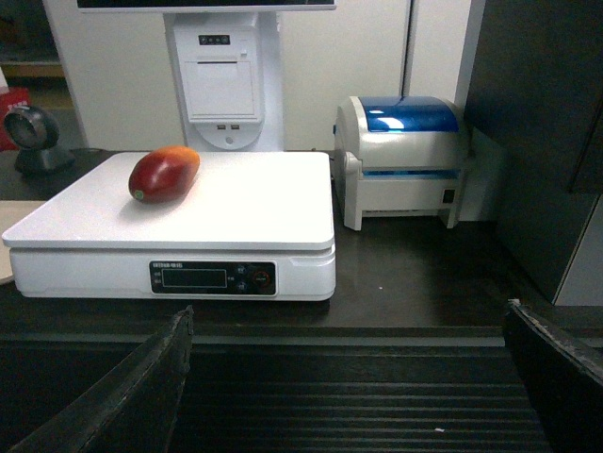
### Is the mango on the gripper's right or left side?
Left

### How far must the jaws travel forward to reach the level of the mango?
Approx. 322 millimetres

